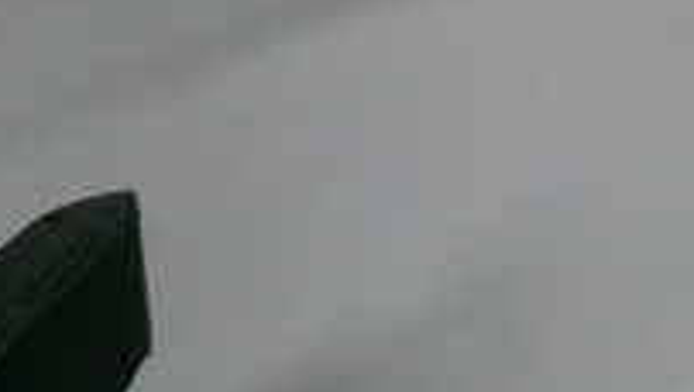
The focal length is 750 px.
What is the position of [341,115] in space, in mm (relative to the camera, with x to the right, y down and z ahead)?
(-1, -20, 180)

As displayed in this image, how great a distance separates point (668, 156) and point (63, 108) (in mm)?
145

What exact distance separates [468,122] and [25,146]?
0.10 m

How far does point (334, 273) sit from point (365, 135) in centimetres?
3.8

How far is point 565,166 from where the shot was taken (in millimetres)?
175

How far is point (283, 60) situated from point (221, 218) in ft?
0.16

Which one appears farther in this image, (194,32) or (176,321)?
(194,32)

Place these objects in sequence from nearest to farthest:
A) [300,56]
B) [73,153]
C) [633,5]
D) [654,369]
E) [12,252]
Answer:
[12,252] < [654,369] < [73,153] < [300,56] < [633,5]

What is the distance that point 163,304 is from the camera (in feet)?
0.49

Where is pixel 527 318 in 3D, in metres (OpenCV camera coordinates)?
(0.037, 0.025, 0.152)

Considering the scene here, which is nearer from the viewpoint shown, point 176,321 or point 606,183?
point 176,321

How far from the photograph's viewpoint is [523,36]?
201 mm

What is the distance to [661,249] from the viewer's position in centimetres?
16.3

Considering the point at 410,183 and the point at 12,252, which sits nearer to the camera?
the point at 12,252

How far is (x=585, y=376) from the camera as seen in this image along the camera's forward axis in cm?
14.5

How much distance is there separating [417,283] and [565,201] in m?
0.04

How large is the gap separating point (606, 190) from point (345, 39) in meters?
0.08

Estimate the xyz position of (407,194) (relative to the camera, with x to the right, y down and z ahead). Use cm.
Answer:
(1.4, 0.0, 16.8)

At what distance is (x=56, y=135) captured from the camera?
0.17 metres

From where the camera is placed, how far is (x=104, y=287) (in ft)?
0.27

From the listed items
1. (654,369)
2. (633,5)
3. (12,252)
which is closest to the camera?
(12,252)

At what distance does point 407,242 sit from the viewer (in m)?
0.16

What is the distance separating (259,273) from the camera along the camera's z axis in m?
0.15
